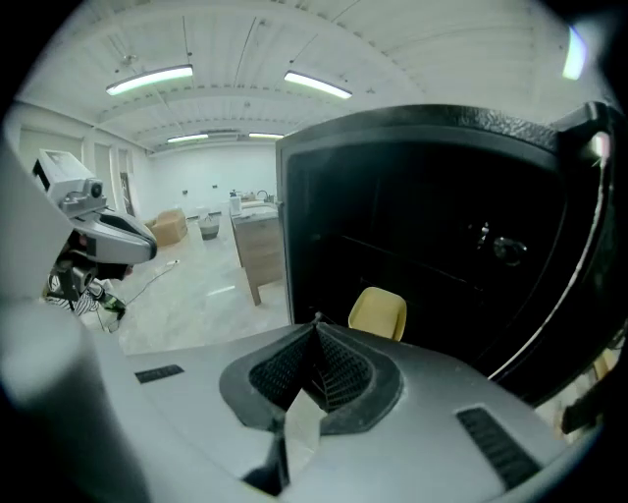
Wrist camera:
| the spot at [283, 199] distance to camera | 0.25 m. |
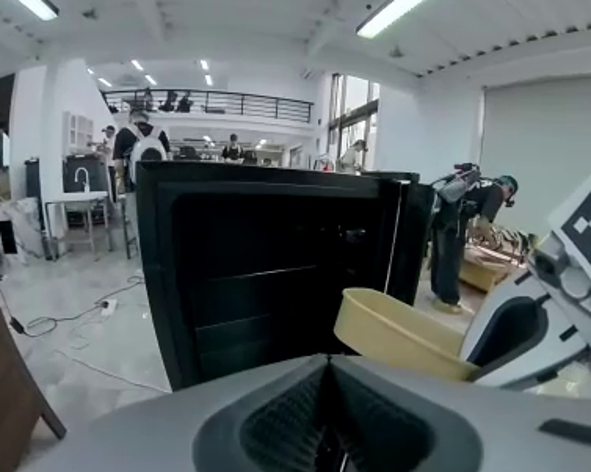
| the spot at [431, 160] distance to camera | 3.24 m. |
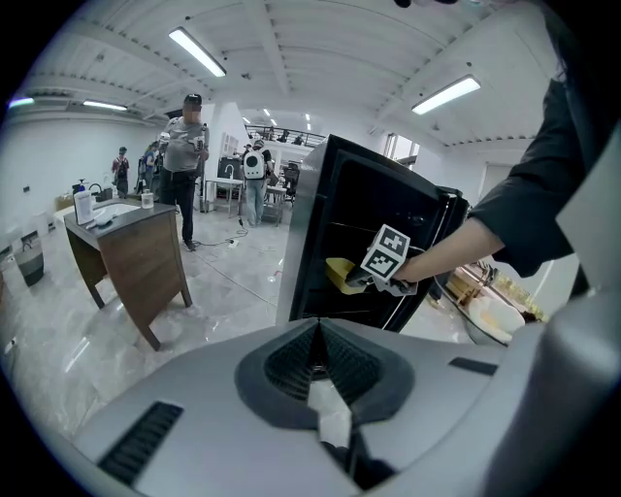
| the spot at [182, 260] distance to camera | 1.32 m. |
